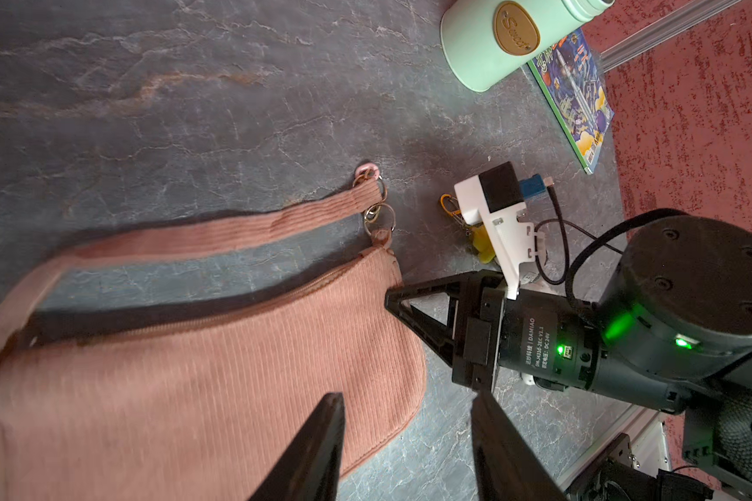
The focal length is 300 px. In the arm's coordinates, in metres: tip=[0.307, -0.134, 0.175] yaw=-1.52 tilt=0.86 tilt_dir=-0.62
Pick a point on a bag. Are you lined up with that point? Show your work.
Bag: pixel (167, 412)
Where the gripper would land, going straight down: (285, 340)
Error right in the image ≈ -0.067 m
Error up in the image ≈ -0.033 m
Image right, in the arm's axes = (cos(yaw), sin(yaw)) = (cos(-1.52), sin(-1.52)) = (0.051, -0.999)
Image up, in the arm's axes = (-sin(yaw), cos(yaw)) = (0.999, 0.051)
Move = error right × image right + error up × image up = -0.067 × (0.051, -0.999) + (-0.033) × (0.999, 0.051) = (-0.036, 0.065) m
New position = tip + move = (0.307, -0.134) + (-0.036, 0.065) = (0.271, -0.069) m
Distance to move = √((-0.036)² + 0.065²) = 0.074 m
Lined up (within 0.02 m)? 0.074 ≥ 0.02, so no
